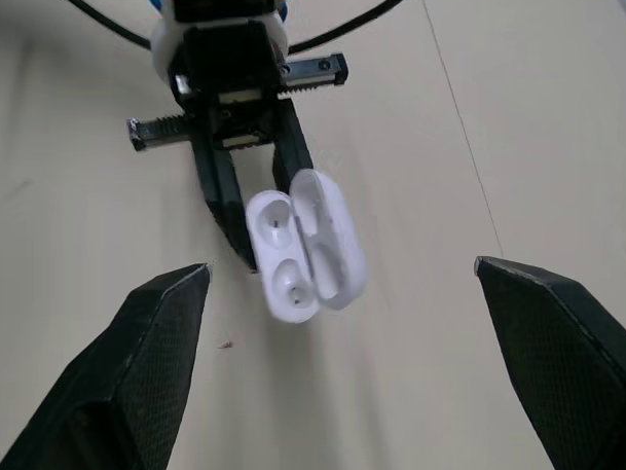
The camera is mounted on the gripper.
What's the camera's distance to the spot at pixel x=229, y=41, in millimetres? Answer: Relative to the camera, the spot at pixel x=229, y=41 sits at a depth of 159 mm.
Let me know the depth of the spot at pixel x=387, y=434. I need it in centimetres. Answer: Relative to the camera, the spot at pixel x=387, y=434 sits at a depth of 24.8 cm.
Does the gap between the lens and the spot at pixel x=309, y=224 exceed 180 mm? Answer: no
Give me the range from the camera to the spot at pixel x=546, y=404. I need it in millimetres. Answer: The distance between the lens and the spot at pixel x=546, y=404 is 73 mm.
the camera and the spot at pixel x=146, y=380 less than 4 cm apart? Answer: no
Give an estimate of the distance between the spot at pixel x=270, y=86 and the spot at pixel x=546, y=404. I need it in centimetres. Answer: Going straight from the spot at pixel x=270, y=86 to the spot at pixel x=546, y=404 covers 14.4 cm.
